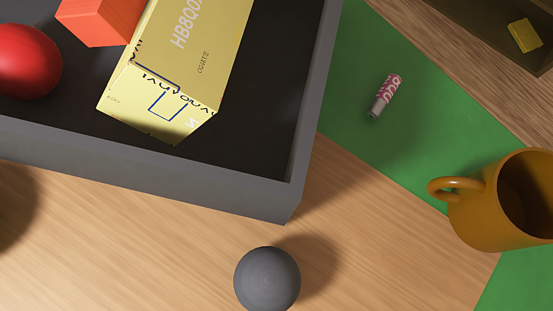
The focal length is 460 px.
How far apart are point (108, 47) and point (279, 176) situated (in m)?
0.215

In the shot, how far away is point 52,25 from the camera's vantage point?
18.36 inches

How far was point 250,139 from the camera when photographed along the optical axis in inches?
17.64

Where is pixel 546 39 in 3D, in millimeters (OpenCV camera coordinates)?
(867, -371, 1491)

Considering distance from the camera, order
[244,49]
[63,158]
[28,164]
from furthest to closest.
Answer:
[244,49] > [28,164] > [63,158]

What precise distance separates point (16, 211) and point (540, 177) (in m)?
0.467

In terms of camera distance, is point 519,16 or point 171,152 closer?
point 171,152

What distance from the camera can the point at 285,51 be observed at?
478mm

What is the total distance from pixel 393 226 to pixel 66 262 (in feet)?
0.971

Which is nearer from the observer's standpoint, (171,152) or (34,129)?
(34,129)

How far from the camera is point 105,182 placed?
42.4 cm

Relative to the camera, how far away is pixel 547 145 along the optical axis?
4.597 feet

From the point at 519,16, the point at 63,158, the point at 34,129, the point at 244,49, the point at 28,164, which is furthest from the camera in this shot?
the point at 519,16

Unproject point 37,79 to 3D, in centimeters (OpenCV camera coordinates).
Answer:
(-20.5, -6.5, 39.9)

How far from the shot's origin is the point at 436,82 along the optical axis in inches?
19.15

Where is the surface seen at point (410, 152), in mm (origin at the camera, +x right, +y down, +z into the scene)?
(133, -3, 462)

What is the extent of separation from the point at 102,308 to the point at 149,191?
10.7 cm

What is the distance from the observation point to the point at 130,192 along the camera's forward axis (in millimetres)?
427

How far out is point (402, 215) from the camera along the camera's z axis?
0.441m

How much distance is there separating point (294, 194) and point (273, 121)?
15.2 centimetres

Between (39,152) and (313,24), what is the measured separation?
29.2 centimetres

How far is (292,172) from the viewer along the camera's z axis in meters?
0.320
